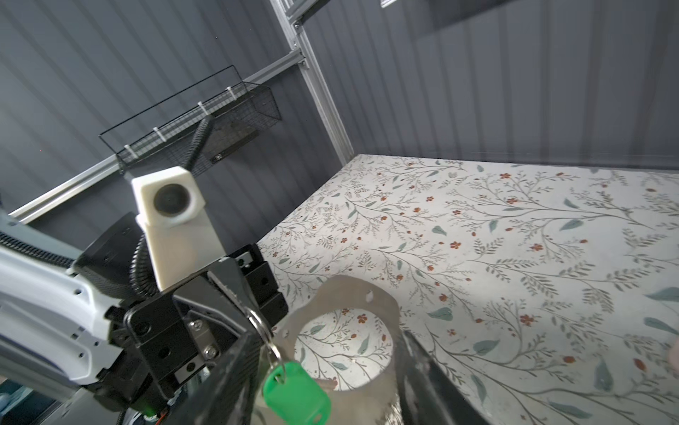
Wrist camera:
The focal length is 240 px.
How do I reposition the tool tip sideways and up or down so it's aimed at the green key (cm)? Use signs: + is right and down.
(-1.3, 3.3)
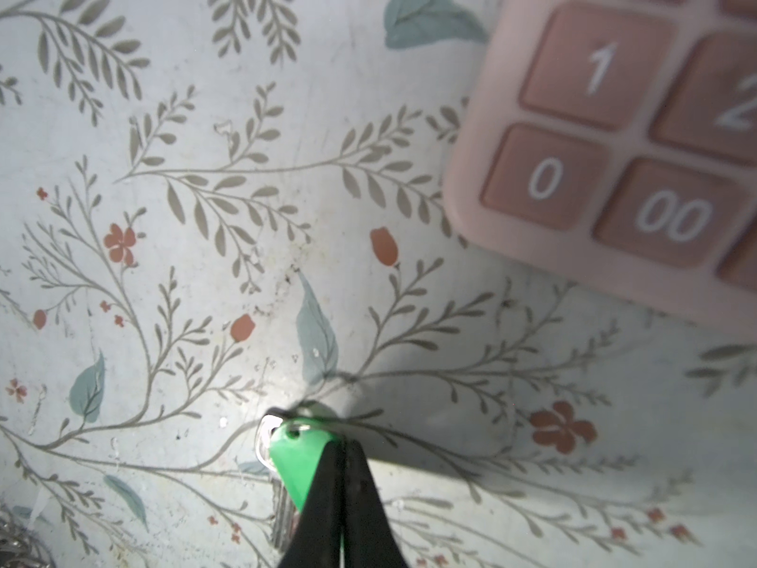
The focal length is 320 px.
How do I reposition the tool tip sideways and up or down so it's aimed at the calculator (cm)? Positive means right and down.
(5.1, -7.8)
